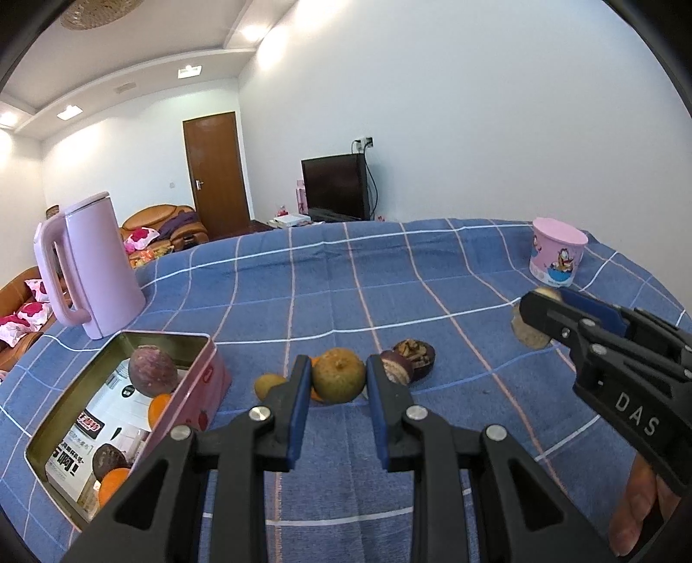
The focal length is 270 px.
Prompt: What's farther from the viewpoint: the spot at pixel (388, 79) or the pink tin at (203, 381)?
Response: the spot at pixel (388, 79)

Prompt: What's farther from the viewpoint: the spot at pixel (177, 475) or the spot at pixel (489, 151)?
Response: the spot at pixel (489, 151)

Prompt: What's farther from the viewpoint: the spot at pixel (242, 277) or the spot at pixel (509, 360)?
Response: the spot at pixel (242, 277)

